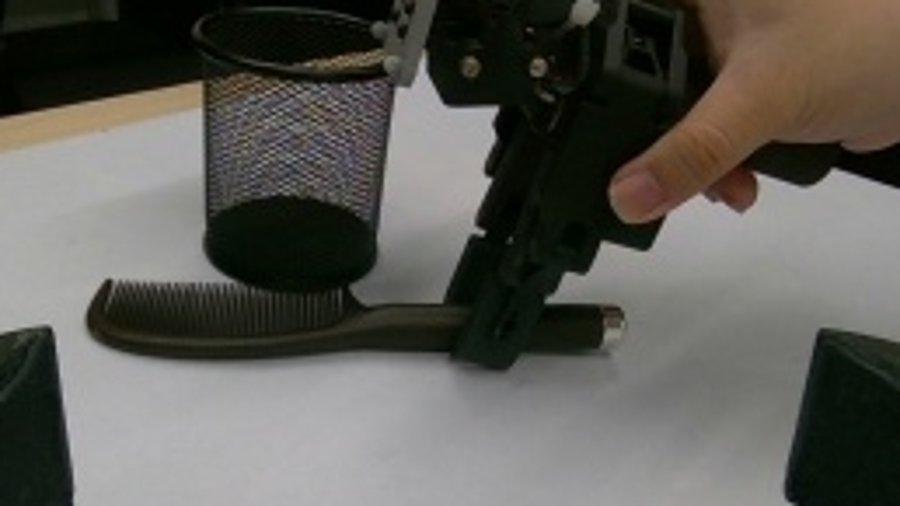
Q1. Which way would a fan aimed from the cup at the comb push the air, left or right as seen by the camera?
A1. left

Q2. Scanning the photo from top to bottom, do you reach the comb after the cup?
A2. yes

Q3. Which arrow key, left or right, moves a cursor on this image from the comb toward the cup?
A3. right

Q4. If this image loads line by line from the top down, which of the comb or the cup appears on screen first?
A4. the cup

